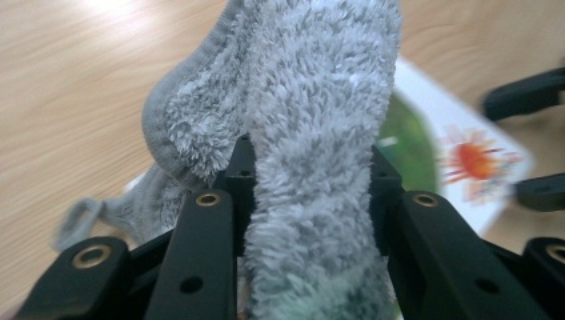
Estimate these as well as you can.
camera to the spot at pixel (536, 55) distance pls
Give it in centimeters.
=> Relative to the camera, the spot at pixel (536, 55) sits at a depth of 22.1 cm.
Which is nearer to us in this shot, the spot at pixel (76, 235) or the spot at pixel (365, 182)?
=> In the depth comparison of the spot at pixel (76, 235) and the spot at pixel (365, 182), the closer one is the spot at pixel (365, 182).
i need the depth for the spot at pixel (523, 64)
Give it in centimeters.
=> Relative to the camera, the spot at pixel (523, 64) sits at a depth of 21.5 cm.
Need the closer of the spot at pixel (540, 28) and the grey sock at (313, 120) to the camera.
=> Depth-wise, of the spot at pixel (540, 28) and the grey sock at (313, 120), the nearer is the grey sock at (313, 120).
What's the camera's distance to the spot at pixel (375, 24), in centimeters?
=> The distance between the lens and the spot at pixel (375, 24) is 8.6 cm.
How far from the camera would you say the spot at pixel (25, 94) is, in centimeters?
=> The spot at pixel (25, 94) lies at roughly 17.2 cm from the camera.
